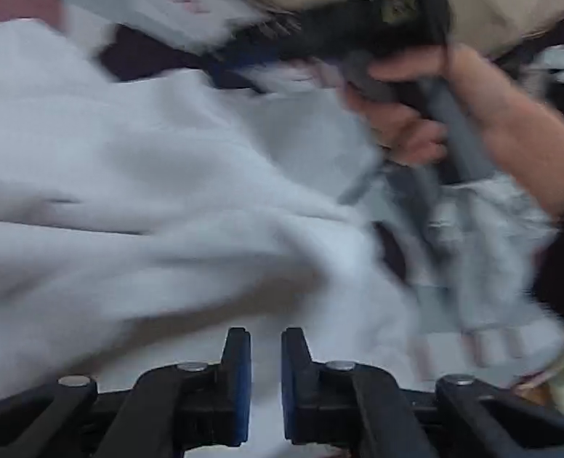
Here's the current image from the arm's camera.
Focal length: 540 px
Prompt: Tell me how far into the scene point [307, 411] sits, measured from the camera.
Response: approx. 10.2 cm

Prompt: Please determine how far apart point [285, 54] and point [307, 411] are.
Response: approx. 27.9 cm

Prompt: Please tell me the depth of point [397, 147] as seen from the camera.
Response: approx. 36.7 cm

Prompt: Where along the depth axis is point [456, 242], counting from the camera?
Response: approx. 72.0 cm

